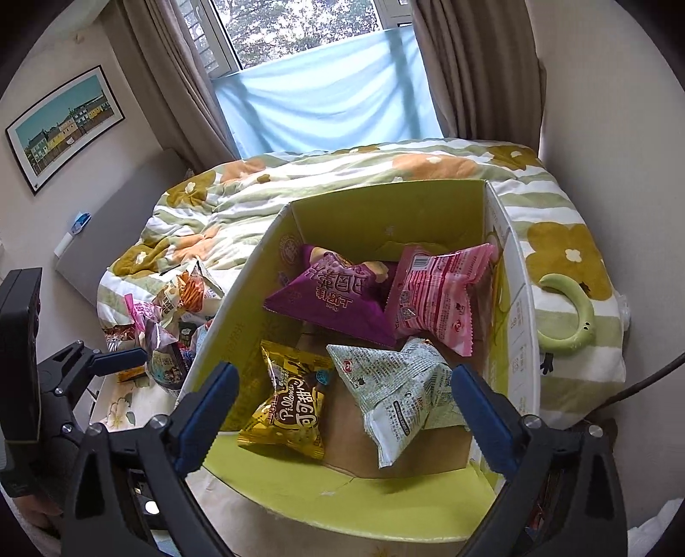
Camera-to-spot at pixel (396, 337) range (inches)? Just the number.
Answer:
10.8
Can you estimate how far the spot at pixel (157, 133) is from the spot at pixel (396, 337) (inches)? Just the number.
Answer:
75.8
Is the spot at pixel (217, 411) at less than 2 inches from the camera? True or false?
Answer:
False
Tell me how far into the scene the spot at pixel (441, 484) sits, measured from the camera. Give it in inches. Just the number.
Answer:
6.2
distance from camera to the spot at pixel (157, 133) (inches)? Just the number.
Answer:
46.2
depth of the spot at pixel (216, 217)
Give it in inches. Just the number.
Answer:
43.2
